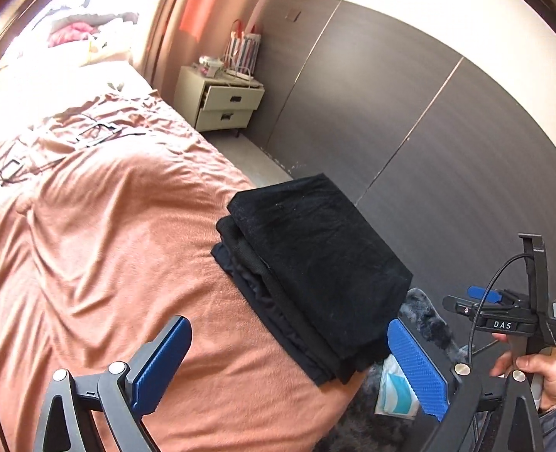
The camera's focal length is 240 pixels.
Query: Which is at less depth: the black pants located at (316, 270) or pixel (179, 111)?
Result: black pants located at (316, 270)
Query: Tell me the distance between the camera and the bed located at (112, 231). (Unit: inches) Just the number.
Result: 12.4
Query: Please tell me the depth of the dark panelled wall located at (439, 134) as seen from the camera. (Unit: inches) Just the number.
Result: 30.9
